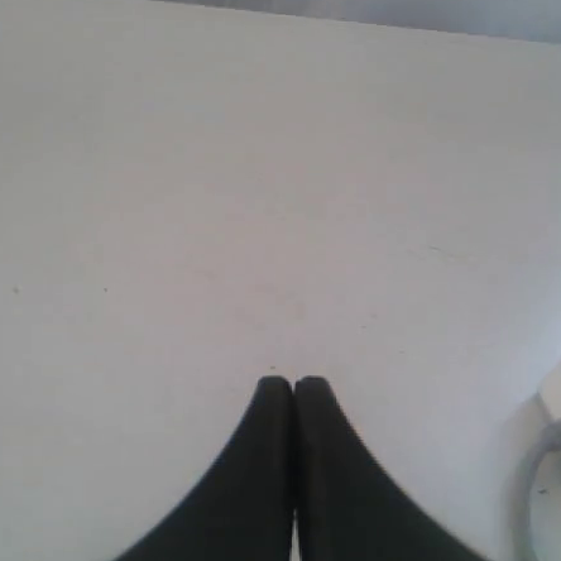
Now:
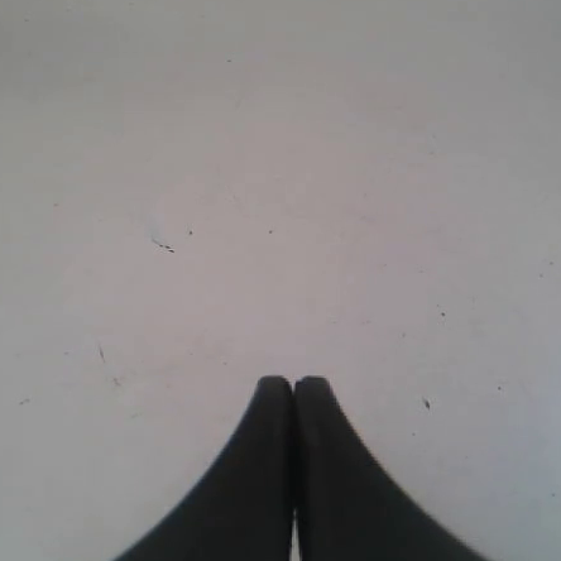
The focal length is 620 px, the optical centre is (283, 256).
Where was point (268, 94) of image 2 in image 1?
[114, 155]
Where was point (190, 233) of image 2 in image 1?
[20, 298]
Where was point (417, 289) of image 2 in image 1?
[252, 349]
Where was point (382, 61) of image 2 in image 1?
[229, 126]
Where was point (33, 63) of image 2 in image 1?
out of view
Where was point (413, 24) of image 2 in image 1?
[260, 93]
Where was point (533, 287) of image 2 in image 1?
[359, 343]
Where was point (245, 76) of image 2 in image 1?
[91, 136]
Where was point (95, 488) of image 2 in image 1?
out of view
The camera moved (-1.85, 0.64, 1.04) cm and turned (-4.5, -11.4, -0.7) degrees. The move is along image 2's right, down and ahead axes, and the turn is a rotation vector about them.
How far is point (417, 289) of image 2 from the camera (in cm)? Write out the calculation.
In image 1: (252, 349)
Lens distortion: small
Without the rotation = (252, 349) rotated by (4.5, 11.4, 0.7) degrees = (375, 301)
Parallax in x = 375 − 417 = -42 px
Pixels from centre = 375 − 283 = 92 px
Depth = (focal length × move right − pixels from centre × move ahead) / parallax = (620 × (-1.85) − 92 × 1.04) / (-42) = (-1147 − 95.68) / (-42) = -1242.68 / (-42) = 29.6 cm
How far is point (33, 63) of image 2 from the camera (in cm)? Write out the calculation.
In image 1: out of view, so can't triangulate
Depth ≈ 43.6 cm
